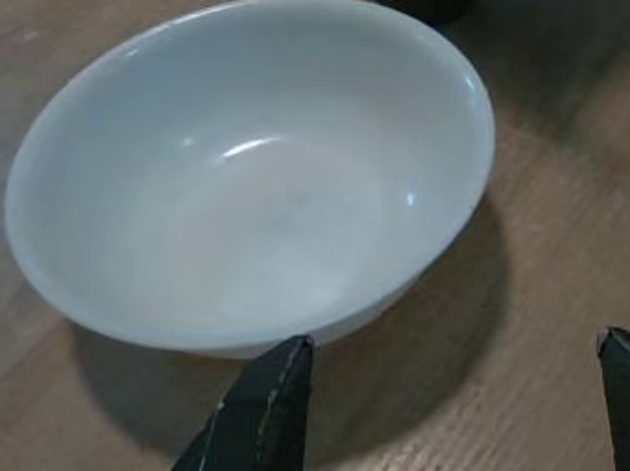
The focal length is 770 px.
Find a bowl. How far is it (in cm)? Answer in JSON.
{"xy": [252, 174], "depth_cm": 28.5}
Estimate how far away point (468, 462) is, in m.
0.225
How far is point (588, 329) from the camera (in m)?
0.248
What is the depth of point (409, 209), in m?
0.270
